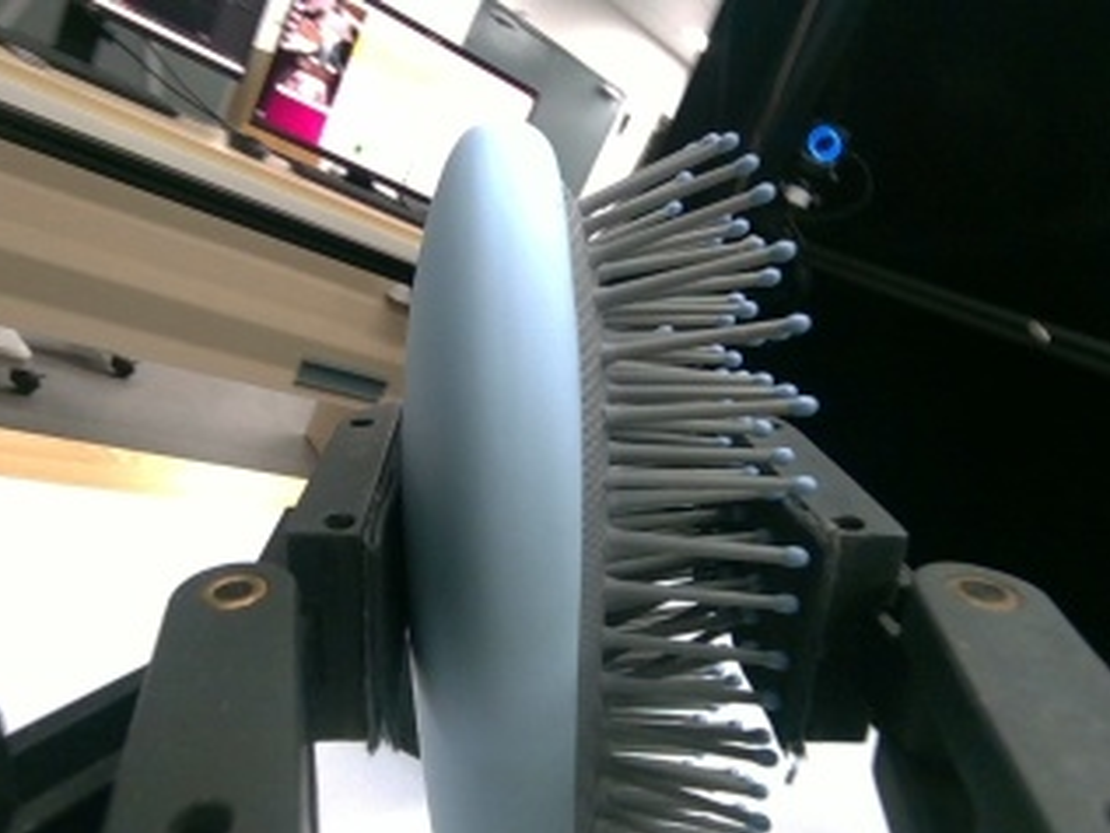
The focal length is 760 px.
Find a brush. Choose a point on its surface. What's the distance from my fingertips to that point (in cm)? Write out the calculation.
Where the fingertips would meet: pixel (546, 470), depth ≈ 11.4 cm
Brush: pixel (607, 568), depth ≈ 8.5 cm
Forward = object depth − fingertip depth = 8.5 − 11.4 = -2.9 cm
Right of the fingertips ≈ 0.4 cm
Down from the fingertips ≈ 0.9 cm
Distance = √(forward² + right² + down²) = √((-2.9)² + 0.4² + 0.9²) = 3.1 cm
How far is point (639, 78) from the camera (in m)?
5.356
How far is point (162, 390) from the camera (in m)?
2.191
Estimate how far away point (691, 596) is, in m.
0.082
